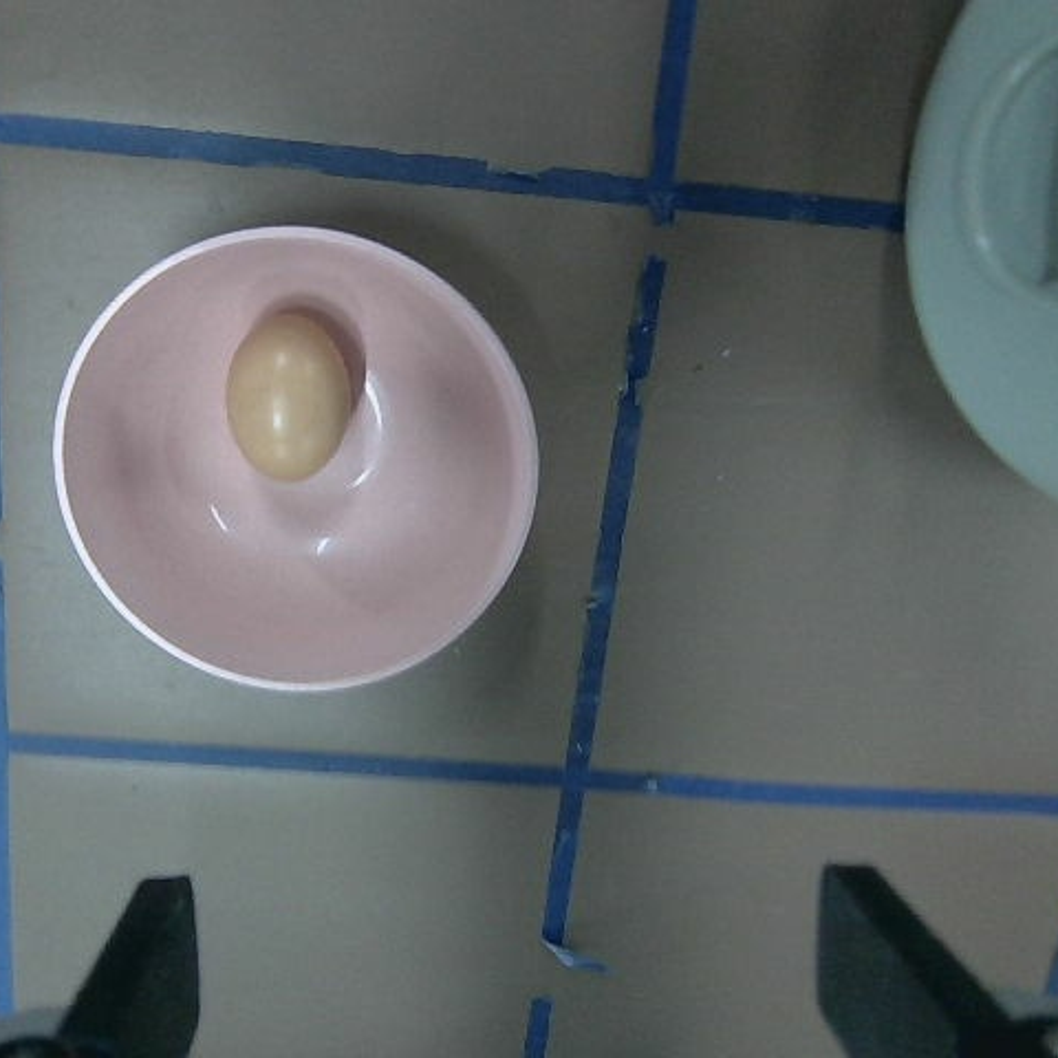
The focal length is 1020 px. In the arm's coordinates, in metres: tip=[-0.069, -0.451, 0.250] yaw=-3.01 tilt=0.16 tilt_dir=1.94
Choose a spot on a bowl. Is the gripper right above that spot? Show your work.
Bowl: pixel (322, 583)
Going straight down, the gripper lands at: (437, 550)
Gap right in the picture ≈ -0.040 m
Gap up in the picture ≈ -0.016 m
Picture right, in the arm's axes = (cos(yaw), sin(yaw)) = (cos(-3.01), sin(-3.01)) = (-0.991, -0.131)
Picture up, in the arm's axes = (-sin(yaw), cos(yaw)) = (0.131, -0.991)
Move = gap right × picture right + gap up × picture up = -0.040 × (-0.991, -0.131) + (-0.016) × (0.131, -0.991) = (0.038, 0.021) m
Goal = tip + move = (-0.069, -0.451) + (0.038, 0.021) = (-0.031, -0.430) m
Length of the move = √(0.038² + 0.021²) = 0.043 m
Lined up (within 0.02 m)? 0.043 ≥ 0.02, so no
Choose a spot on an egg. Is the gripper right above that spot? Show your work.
Egg: pixel (289, 384)
Going straight down, the gripper lands at: (437, 550)
Gap right in the picture ≈ -0.047 m
Gap up in the picture ≈ 0.058 m
Picture right, in the arm's axes = (cos(yaw), sin(yaw)) = (cos(-3.01), sin(-3.01)) = (-0.991, -0.131)
Picture up, in the arm's axes = (-sin(yaw), cos(yaw)) = (0.131, -0.991)
Move = gap right × picture right + gap up × picture up = -0.047 × (-0.991, -0.131) + 0.058 × (0.131, -0.991) = (0.054, -0.051) m
Goal = tip + move = (-0.069, -0.451) + (0.054, -0.051) = (-0.015, -0.502) m
Length of the move = √(0.054² + (-0.051)²) = 0.074 m
Lined up (within 0.02 m)? 0.074 ≥ 0.02, so no
